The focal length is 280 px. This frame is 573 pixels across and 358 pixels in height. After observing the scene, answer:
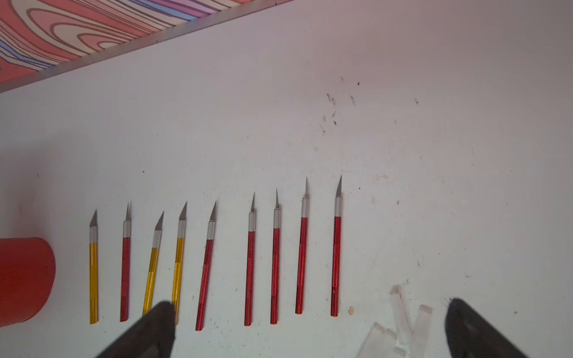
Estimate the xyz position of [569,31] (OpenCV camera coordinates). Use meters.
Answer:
(0.314, -0.153, 0.271)

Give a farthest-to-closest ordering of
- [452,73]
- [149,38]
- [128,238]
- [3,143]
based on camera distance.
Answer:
[3,143]
[149,38]
[128,238]
[452,73]

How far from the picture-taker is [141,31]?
1.586ft

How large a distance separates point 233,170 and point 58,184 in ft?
0.951

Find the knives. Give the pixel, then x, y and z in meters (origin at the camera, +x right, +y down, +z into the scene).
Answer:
(275, 266), at (-0.011, 0.091, 0.331)

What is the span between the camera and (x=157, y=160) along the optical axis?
1.352 ft

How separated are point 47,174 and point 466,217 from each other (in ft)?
1.937

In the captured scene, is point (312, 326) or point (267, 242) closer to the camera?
point (312, 326)

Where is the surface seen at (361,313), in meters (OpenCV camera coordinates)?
(0.080, 0.130, 0.298)

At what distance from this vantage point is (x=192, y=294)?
0.362m

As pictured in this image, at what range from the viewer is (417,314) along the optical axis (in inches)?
11.05

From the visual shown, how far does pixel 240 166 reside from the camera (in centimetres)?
37.0

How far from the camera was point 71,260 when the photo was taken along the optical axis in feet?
1.405

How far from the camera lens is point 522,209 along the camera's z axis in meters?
0.262

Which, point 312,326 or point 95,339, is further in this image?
point 95,339

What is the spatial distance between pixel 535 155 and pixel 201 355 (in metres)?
0.417

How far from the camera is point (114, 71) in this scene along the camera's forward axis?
47.2 centimetres

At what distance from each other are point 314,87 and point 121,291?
0.344 meters
